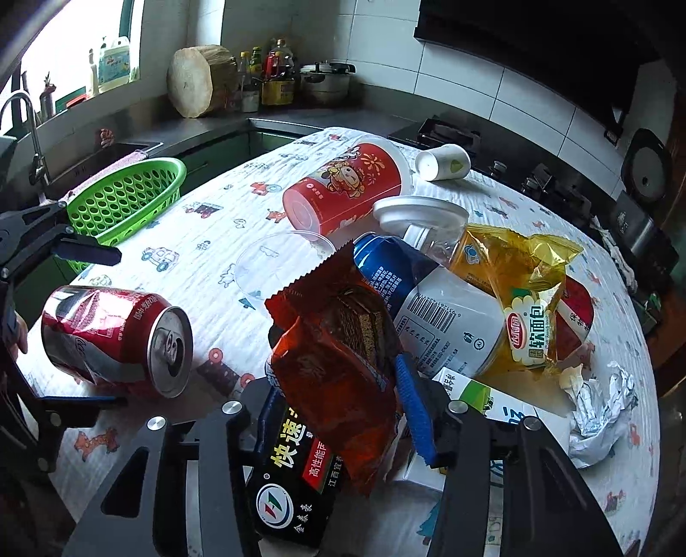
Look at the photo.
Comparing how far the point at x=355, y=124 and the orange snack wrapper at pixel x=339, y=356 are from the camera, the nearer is the orange snack wrapper at pixel x=339, y=356.
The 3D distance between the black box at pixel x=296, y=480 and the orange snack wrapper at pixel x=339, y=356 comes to 72 mm.
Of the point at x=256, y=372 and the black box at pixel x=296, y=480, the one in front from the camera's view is the black box at pixel x=296, y=480.
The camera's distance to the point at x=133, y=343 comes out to 97 mm.
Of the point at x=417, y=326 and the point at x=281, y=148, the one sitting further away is the point at x=281, y=148.
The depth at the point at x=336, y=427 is 95 mm.
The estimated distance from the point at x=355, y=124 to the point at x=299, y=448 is 820 mm.
